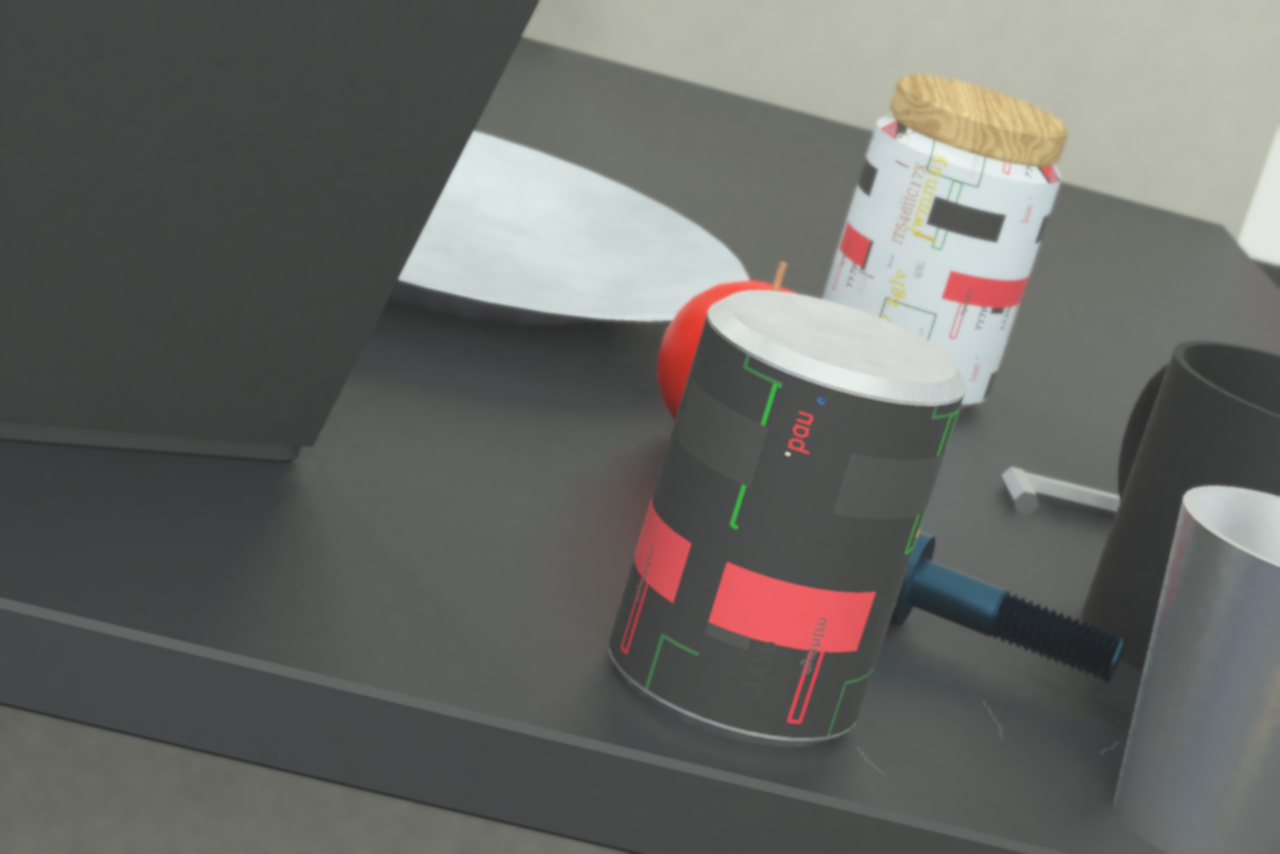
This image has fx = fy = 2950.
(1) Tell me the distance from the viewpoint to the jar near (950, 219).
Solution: 114.0 centimeters
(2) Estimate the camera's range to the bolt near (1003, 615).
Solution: 91.7 centimeters
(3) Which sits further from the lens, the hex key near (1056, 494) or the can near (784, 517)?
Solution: the hex key
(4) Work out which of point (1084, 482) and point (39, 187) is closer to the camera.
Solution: point (39, 187)
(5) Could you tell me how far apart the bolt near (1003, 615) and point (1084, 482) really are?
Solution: 23.2 centimeters
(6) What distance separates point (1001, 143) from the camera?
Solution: 113.4 centimeters
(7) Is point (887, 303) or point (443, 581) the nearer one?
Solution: point (443, 581)
